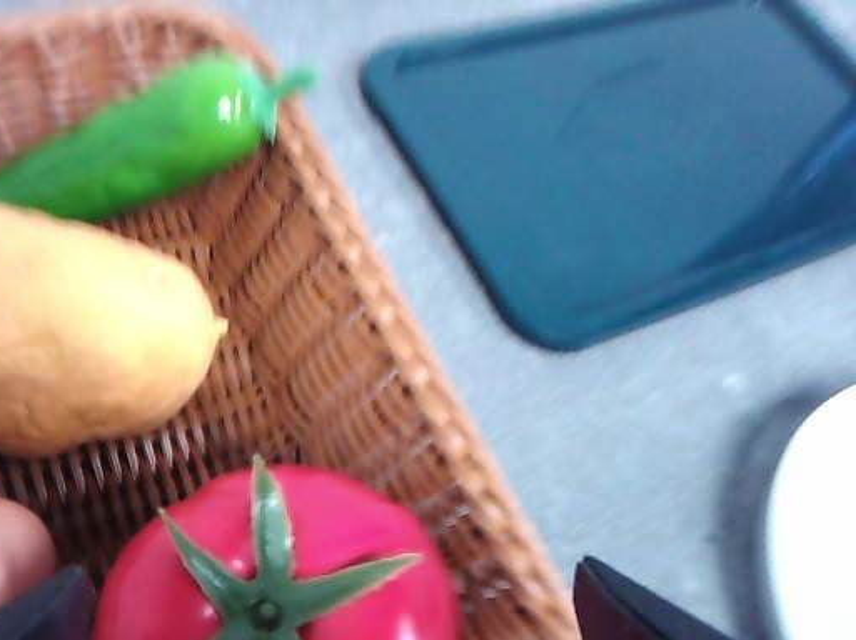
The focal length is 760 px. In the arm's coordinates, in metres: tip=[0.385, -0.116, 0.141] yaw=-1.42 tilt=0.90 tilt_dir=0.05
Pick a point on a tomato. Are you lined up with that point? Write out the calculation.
Tomato: at (276, 634)
Spot straight below the gripper: (320, 632)
Error right in the image ≈ -0.008 m
Error up in the image ≈ -0.001 m
Image right, in the arm's axes = (cos(yaw), sin(yaw)) = (cos(-1.42), sin(-1.42)) = (0.150, -0.989)
Image up, in the arm's axes = (-sin(yaw), cos(yaw)) = (0.989, 0.150)
Move = error right × image right + error up × image up = -0.008 × (0.150, -0.989) + (-0.001) × (0.989, 0.150) = (-0.002, 0.008) m
Target = tip + move = (0.385, -0.116) + (-0.002, 0.008) = (0.383, -0.108) m
Distance to move = √((-0.002)² + 0.008²) = 0.008 m
Lined up (within 0.02 m)? 0.008 < 0.02, so yes
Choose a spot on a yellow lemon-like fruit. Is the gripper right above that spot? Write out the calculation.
Yellow lemon-like fruit: at (24, 325)
Spot straight below the gripper: (320, 632)
Error right in the image ≈ -0.071 m
Error up in the image ≈ 0.071 m
Image right, in the arm's axes = (cos(yaw), sin(yaw)) = (cos(-1.42), sin(-1.42)) = (0.150, -0.989)
Image up, in the arm's axes = (-sin(yaw), cos(yaw)) = (0.989, 0.150)
Move = error right × image right + error up × image up = -0.071 × (0.150, -0.989) + 0.071 × (0.989, 0.150) = (0.060, 0.081) m
Target = tip + move = (0.385, -0.116) + (0.060, 0.081) = (0.445, -0.035) m
Distance to move = √(0.060² + 0.081²) = 0.101 m
Lined up (within 0.02 m)? 0.101 ≥ 0.02, so no
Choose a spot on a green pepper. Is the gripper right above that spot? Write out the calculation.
Green pepper: at (114, 154)
Spot straight below the gripper: (320, 632)
Error right in the image ≈ -0.060 m
Error up in the image ≈ 0.139 m
Image right, in the arm's axes = (cos(yaw), sin(yaw)) = (cos(-1.42), sin(-1.42)) = (0.150, -0.989)
Image up, in the arm's axes = (-sin(yaw), cos(yaw)) = (0.989, 0.150)
Move = error right × image right + error up × image up = -0.060 × (0.150, -0.989) + 0.139 × (0.989, 0.150) = (0.128, 0.080) m
Target = tip + move = (0.385, -0.116) + (0.128, 0.080) = (0.513, -0.036) m
Distance to move = √(0.128² + 0.080²) = 0.151 m
Lined up (within 0.02 m)? 0.151 ≥ 0.02, so no
